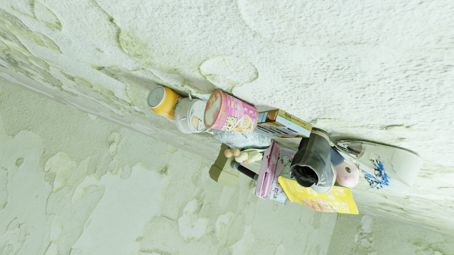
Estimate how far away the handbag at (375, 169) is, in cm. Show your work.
Edge pixels: (333, 145), (422, 165)
True size parallel to the image plane ≈ 22.7 cm
Size in the image = √((422 − 333)² + (165 − 145)²) = 91 px
Focal length ≈ 330 px
Distance = focal length × true size ÷ size in the image = 330 × 22.7 ÷ 91 = 82.3 cm
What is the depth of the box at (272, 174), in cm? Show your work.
Edge pixels: (274, 141), (262, 198)
True size parallel to the image plane ≈ 20.5 cm
Size in the image = √((274 − 262)² + (198 − 141)²) = 58 px
Distance = focal length × true size ÷ size in the image = 330 × 20.5 ÷ 58 = 116.6 cm
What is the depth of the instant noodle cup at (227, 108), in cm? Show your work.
Edge pixels: (205, 107), (258, 115)
True size parallel to the image plane ≈ 13.0 cm
Size in the image = √((258 − 205)² + (115 − 107)²) = 54 px
Distance = focal length × true size ÷ size in the image = 330 × 13.0 ÷ 54 = 79.4 cm
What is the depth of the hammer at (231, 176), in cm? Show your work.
Edge pixels: (220, 146), (258, 167)
True size parallel to the image plane ≈ 17.3 cm
Size in the image = √((258 − 220)² + (167 − 146)²) = 43 px
Distance = focal length × true size ÷ size in the image = 330 × 17.3 ÷ 43 = 132.8 cm
